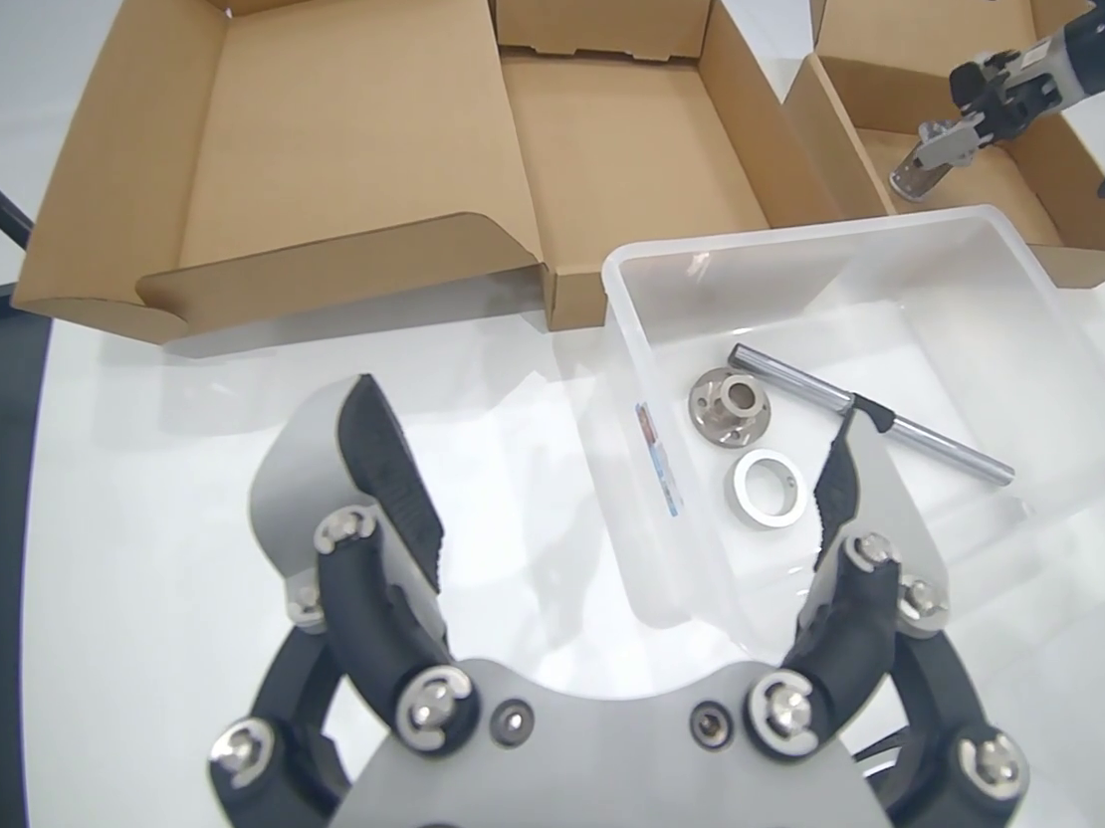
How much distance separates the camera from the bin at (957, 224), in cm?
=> 32 cm
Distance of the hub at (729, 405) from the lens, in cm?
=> 30 cm
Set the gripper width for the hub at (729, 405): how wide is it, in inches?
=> 2 in
